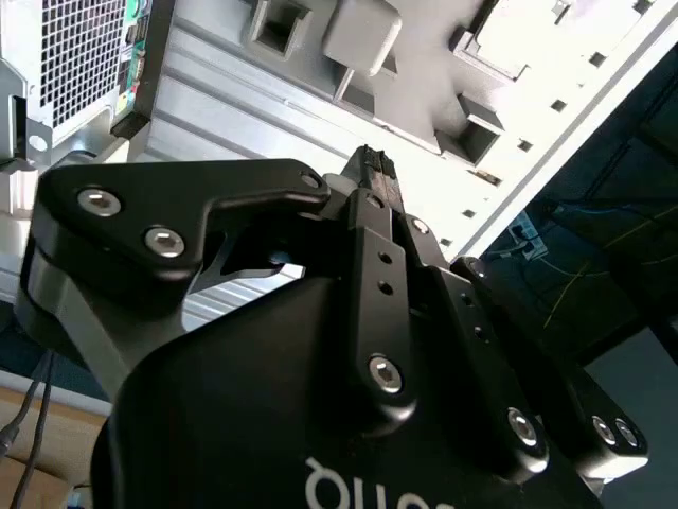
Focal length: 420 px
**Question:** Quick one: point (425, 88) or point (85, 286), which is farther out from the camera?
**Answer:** point (425, 88)

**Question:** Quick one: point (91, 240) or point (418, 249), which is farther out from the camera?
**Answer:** point (418, 249)

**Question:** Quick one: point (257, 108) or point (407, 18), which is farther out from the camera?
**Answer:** point (257, 108)

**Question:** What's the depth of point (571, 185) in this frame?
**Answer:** about 128.4cm

